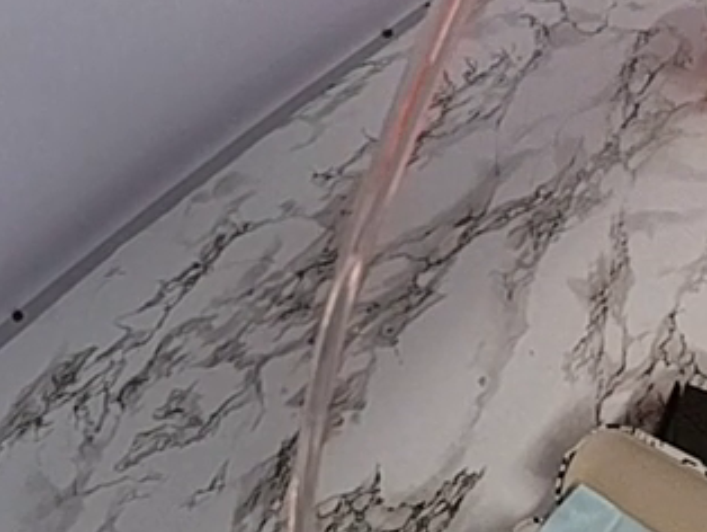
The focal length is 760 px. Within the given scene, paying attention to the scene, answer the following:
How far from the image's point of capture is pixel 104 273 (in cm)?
55.4

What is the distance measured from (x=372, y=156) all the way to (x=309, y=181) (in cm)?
5.1

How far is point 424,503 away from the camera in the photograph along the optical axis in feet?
1.291

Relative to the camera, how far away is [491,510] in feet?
1.253

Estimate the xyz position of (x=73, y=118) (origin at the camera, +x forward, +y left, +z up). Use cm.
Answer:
(52.6, 20.5, 10.9)

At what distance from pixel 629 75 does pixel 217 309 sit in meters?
0.362

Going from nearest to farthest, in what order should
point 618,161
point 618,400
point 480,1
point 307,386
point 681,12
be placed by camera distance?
point 618,400 < point 307,386 < point 618,161 < point 681,12 < point 480,1

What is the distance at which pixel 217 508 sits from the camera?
16.40 inches

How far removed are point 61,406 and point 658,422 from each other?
1.236 ft

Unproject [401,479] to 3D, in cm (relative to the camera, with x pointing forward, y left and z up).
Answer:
(40.5, -2.7, -11.6)

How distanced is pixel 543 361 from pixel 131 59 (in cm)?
36.0

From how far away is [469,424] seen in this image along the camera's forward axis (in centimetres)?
41.7

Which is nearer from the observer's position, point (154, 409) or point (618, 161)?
point (154, 409)

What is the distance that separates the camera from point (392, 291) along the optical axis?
1.590 ft

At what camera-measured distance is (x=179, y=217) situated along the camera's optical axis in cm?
57.2

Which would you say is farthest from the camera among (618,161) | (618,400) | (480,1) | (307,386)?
(480,1)

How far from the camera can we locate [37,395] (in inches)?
19.43

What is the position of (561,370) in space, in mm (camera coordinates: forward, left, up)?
(423, -120, -60)

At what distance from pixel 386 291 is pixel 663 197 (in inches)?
7.77

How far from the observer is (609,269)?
458 millimetres

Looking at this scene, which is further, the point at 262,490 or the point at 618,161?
the point at 618,161

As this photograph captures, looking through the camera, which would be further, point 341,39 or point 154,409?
point 341,39

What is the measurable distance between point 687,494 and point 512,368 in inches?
5.27
